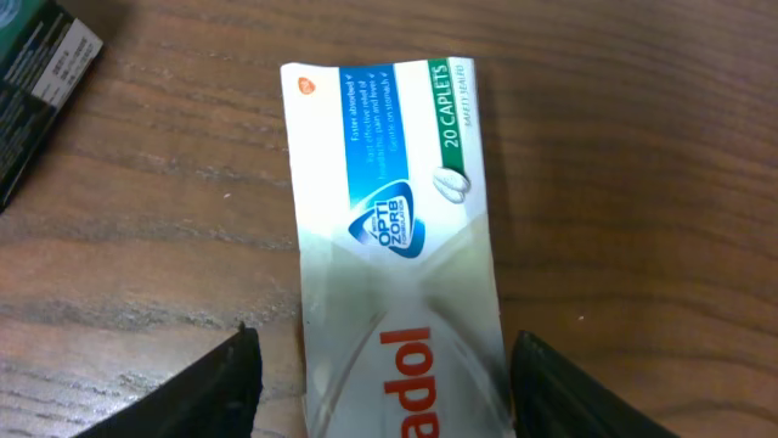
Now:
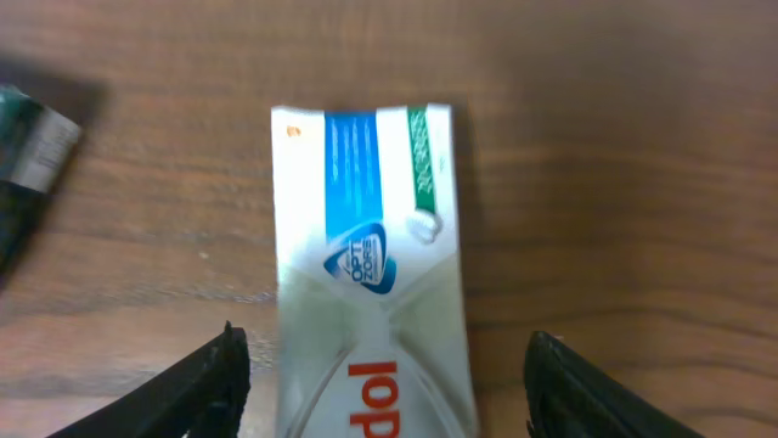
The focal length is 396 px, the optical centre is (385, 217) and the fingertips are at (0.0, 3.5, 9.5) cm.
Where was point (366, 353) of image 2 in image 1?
[397, 320]
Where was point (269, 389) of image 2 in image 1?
[289, 340]
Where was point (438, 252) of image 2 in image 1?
[467, 212]
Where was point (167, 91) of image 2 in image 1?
[200, 18]
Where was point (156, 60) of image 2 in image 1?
out of view
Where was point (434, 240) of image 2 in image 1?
[463, 199]
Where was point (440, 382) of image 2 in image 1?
[475, 347]
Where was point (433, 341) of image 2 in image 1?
[466, 305]
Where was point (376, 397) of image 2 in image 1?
[410, 364]
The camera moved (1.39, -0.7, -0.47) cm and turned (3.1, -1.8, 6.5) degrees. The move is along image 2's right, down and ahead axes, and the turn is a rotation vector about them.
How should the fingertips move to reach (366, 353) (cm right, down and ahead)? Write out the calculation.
Same point in image 1: (397, 320)
Lens distortion: small
Without the rotation = (397, 320) rotated by (-3.1, 1.8, -6.5) degrees = (423, 341)
Parallax in x = 423 − 366 = 57 px
Pixels from centre = 423 − 385 = 38 px
Depth = (focal length × move right − pixels from centre × move ahead) ÷ parallax = (396 × 1.39 − 38 × (-0.47)) ÷ 57 = (550.44 − (-17.86)) ÷ 57 = 568.3 ÷ 57 = 10.0 cm
Right of the camera = (x − centre x) × depth ÷ focal length = (366 − 385) × 10.0 ÷ 396 = -0.5 cm
Down from the camera = (y − centre y) × depth ÷ focal length = (353 − 217) × 10.0 ÷ 396 = 3.4 cm
Offset = (right, down, depth) − fingertips = (-0.5, 3.4, 10.0) − (0.0, 3.5, 9.5) = (-0.5, -0.1, 0.5) cm
Between the fingers? yes
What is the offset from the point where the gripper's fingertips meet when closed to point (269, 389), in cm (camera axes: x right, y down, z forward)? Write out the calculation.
Same point in image 1: (289, 340)
Lens distortion: small
Without the rotation = (289, 340) rotated by (-3.1, 1.8, -6.5) degrees = (316, 373)
Parallax in x = 316 − 269 = 47 px
Pixels from centre = 316 − 385 = -69 px
Depth = (focal length × move right − pixels from centre × move ahead) ÷ parallax = (396 × 1.39 − (-69) × (-0.47)) ÷ 47 = (550.44 − 32.43) ÷ 47 = 518.01 ÷ 47 = 11.0 cm
Right of the camera = (x − centre x) × depth ÷ focal length = (269 − 385) × 11.0 ÷ 396 = -3.2 cm
Down from the camera = (y − centre y) × depth ÷ focal length = (389 − 217) × 11.0 ÷ 396 = 4.8 cm
Offset = (right, down, depth) − fingertips = (-3.2, 4.8, 11.0) − (0.0, 3.5, 9.5) = (-3.2, 1.3, 1.5) cm
Between the fingers? no
